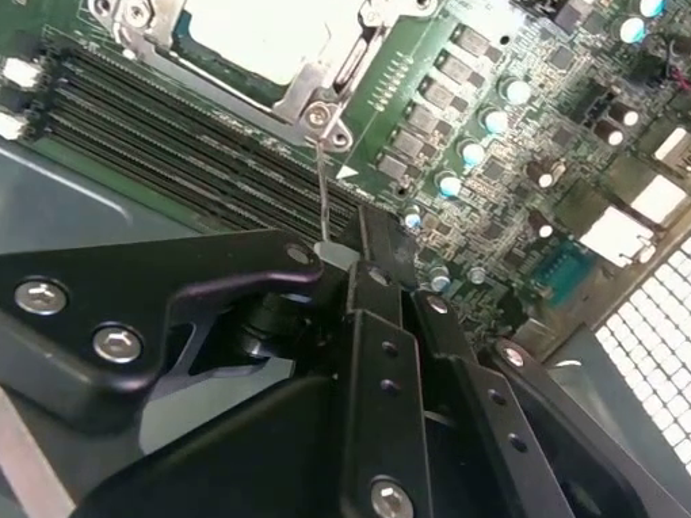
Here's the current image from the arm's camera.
From the viewpoint of this shot, is the thin metal socket lever at (x=321, y=175) under 50 centimeters away?
yes
The spot at pixel (x=632, y=509) — depth in centimetres?
Roughly 8.6 centimeters from the viewpoint.
Based on this photo, what's the distance between the spot at pixel (x=7, y=339) and the thin metal socket lever at (x=321, y=175) in centimetres?
About 16.0 centimeters apart.
